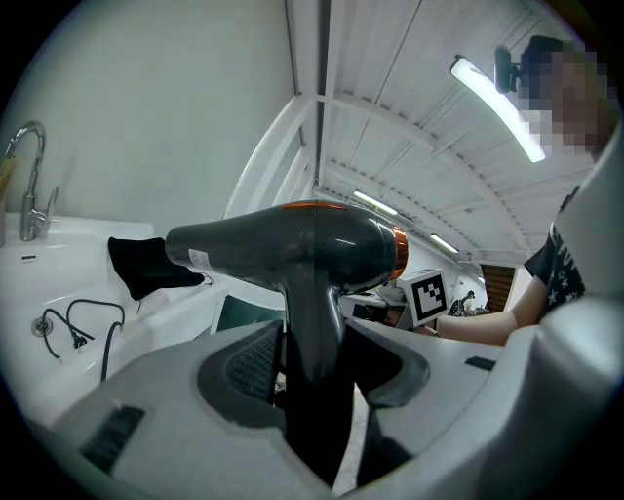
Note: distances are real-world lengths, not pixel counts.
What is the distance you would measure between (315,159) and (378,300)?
336.8 cm

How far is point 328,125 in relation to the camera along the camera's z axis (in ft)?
5.789

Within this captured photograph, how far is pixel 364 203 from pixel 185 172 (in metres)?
4.369

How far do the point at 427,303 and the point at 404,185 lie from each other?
337.3 centimetres

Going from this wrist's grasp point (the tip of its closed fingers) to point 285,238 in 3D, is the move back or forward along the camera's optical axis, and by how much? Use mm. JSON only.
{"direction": "back", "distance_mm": 19}

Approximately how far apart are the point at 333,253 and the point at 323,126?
2508mm

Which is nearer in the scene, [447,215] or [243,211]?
[243,211]

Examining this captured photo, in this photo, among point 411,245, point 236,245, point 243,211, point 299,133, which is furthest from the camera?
point 411,245

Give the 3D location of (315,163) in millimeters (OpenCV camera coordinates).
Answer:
(96, -1932, 3077)

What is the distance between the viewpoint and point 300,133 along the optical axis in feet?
6.544

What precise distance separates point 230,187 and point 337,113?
189.8cm

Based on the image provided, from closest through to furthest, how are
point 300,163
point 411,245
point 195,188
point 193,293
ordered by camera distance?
point 193,293 → point 195,188 → point 300,163 → point 411,245

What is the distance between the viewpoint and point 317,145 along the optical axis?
7.948ft

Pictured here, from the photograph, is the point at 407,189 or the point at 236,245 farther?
the point at 407,189

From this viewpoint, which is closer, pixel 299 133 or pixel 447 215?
pixel 299 133

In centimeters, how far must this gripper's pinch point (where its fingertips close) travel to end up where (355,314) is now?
10.7

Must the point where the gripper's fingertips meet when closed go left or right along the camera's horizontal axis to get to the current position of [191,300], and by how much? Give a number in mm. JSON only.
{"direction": "left", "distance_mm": 287}

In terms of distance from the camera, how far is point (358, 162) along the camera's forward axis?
2.687 m

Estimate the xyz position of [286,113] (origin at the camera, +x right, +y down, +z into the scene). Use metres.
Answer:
(-0.268, -1.449, 1.246)

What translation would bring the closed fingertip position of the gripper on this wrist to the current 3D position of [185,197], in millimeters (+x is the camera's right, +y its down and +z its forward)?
(-773, -364, 605)

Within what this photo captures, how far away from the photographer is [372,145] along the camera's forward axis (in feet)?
6.681

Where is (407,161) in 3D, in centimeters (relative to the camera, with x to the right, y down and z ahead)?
(160.7, -146.1, 200.9)

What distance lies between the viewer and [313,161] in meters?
2.845

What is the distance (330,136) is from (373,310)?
294.4 cm

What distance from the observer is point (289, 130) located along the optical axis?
1.290 m

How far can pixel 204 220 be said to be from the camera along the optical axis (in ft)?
3.155

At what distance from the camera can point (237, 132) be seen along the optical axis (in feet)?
2.810
